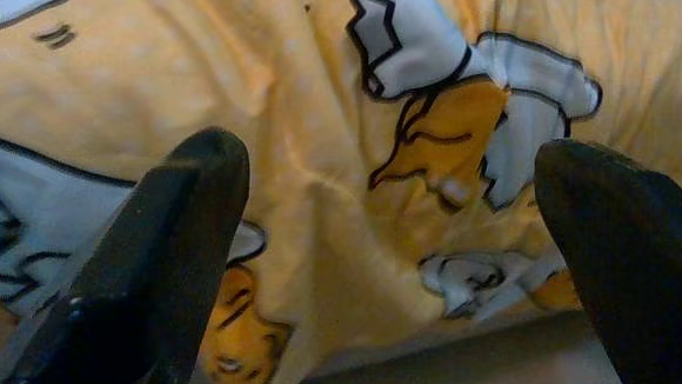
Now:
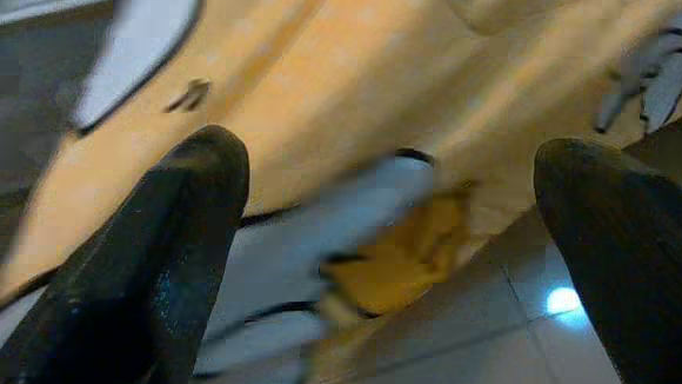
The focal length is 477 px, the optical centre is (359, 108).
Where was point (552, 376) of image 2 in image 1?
out of view
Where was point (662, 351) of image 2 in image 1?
on the gripper
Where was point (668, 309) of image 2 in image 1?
on the gripper
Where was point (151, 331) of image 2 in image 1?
on the gripper
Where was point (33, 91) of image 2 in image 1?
out of view
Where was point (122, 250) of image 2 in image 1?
on the gripper
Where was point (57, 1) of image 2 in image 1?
out of view
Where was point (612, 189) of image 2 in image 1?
on the gripper
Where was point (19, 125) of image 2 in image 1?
out of view
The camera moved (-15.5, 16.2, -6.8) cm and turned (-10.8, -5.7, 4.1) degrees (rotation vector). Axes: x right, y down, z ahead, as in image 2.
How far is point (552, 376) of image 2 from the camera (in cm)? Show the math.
In image 1: out of view, so can't triangulate
Estimated depth: about 63.8 cm
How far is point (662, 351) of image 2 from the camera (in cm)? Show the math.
In image 1: it moves with the camera, so can't triangulate
Estimated depth: about 6.7 cm
